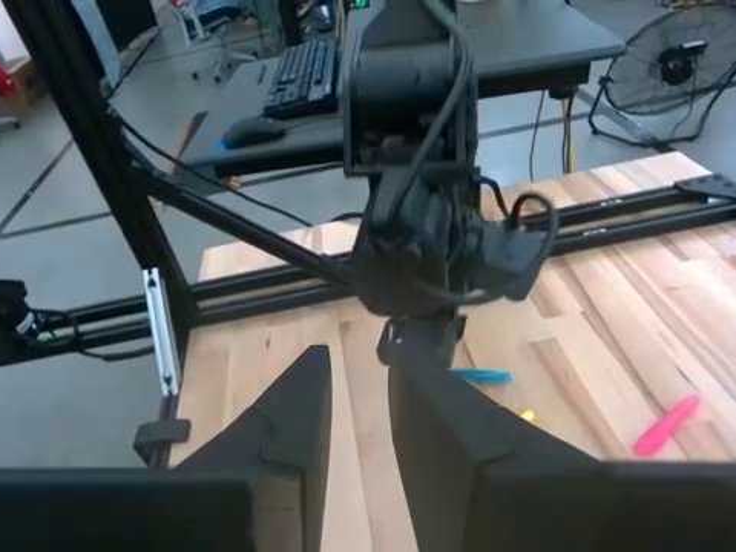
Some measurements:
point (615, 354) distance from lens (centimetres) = 53.7
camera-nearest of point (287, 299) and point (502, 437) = point (502, 437)
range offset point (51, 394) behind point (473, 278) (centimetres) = 126.9
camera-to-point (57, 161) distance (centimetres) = 337.1
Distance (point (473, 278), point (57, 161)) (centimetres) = 388.5
